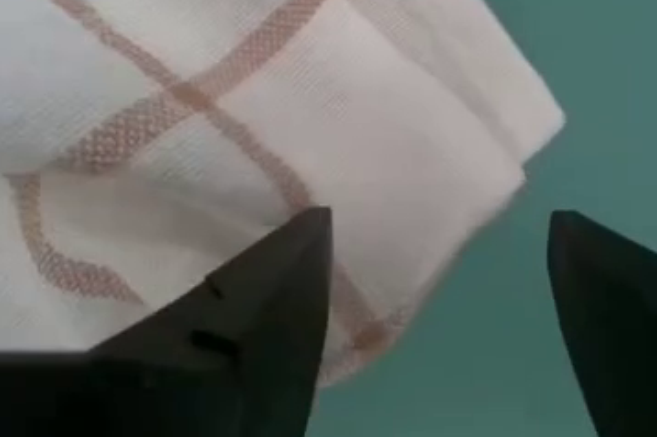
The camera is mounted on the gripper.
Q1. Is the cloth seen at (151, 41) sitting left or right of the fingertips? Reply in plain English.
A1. Left!

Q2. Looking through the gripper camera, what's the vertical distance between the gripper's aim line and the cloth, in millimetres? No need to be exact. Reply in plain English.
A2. About 32 millimetres up.

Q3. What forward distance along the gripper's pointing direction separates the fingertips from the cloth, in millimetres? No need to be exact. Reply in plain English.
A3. About 15 millimetres along the axis.

